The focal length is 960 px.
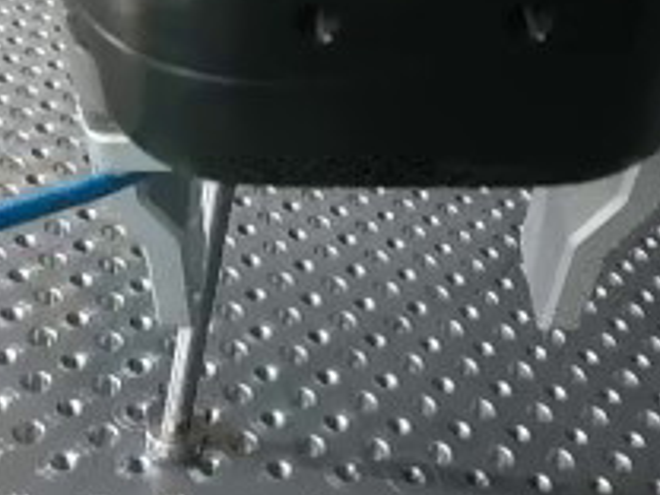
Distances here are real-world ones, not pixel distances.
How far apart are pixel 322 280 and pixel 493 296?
6.8 centimetres

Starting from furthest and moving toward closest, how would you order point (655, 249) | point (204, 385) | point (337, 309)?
1. point (655, 249)
2. point (337, 309)
3. point (204, 385)

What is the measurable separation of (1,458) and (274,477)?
0.244ft

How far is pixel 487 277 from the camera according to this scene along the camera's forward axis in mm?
376

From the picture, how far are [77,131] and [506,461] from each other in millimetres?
220

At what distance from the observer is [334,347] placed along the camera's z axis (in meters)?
0.321

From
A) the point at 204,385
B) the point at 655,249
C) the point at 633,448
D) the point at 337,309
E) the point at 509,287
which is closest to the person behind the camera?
the point at 204,385

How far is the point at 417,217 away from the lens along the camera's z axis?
40.2cm

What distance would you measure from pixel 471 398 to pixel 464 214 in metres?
0.116

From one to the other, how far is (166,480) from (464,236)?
0.185 meters

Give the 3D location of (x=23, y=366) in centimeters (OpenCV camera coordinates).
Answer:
(-9.1, 3.5, 28.2)

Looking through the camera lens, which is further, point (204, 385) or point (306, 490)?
point (204, 385)

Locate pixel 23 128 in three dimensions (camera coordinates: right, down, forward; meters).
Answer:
(-0.125, -0.049, 0.391)

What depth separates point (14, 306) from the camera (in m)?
0.303

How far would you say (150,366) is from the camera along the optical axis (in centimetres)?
29.4

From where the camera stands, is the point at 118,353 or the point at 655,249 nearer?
the point at 118,353

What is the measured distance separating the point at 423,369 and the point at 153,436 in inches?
3.85

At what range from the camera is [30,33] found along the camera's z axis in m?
0.463

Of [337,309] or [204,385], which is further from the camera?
[337,309]

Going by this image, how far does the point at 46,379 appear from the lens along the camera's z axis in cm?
28.1

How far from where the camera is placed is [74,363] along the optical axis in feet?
0.955

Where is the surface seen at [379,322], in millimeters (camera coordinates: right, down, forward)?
(17, 26, 338)

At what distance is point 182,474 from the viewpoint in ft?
0.862
